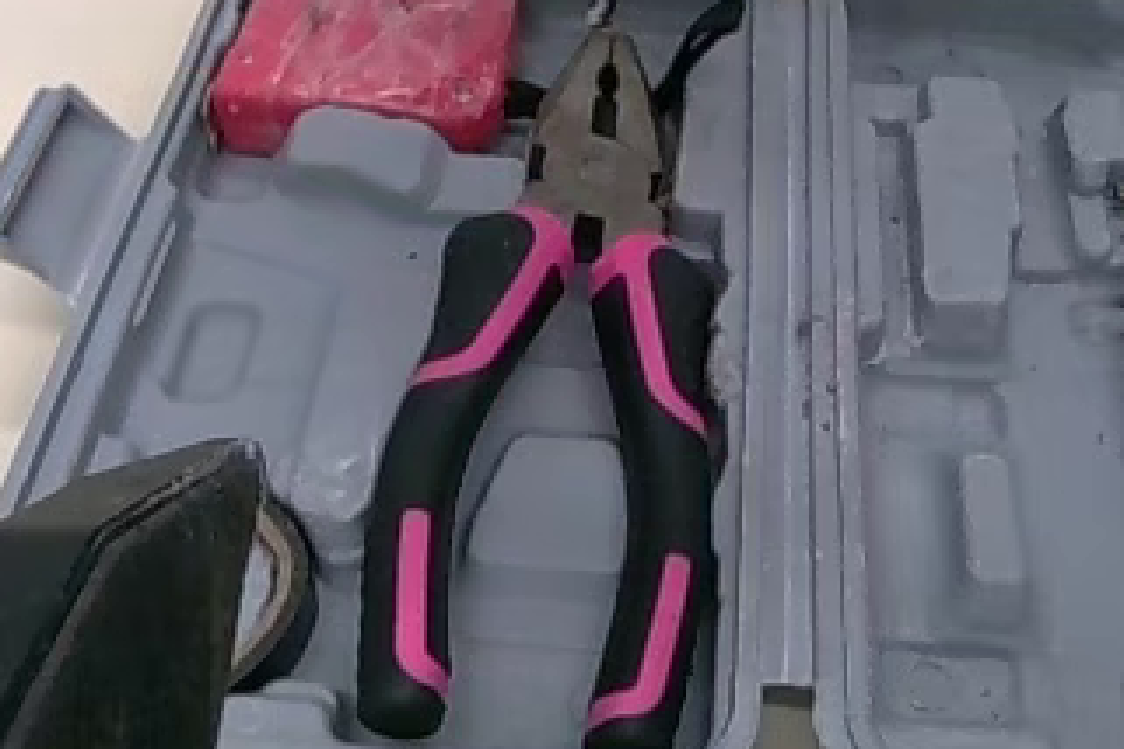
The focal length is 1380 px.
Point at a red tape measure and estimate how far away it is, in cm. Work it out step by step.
Position in the image: (365, 36)
Edge pixels: (232, 42), (516, 42)
Apparent size = 516 - 232 = 284 px
Physical size: about 5.9 cm
Depth = focal length * physical size / apparent size = 1380 * 5.9 / 284 = 28.7 cm
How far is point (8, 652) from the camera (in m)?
0.065
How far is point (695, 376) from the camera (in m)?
0.237
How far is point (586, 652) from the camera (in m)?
0.214
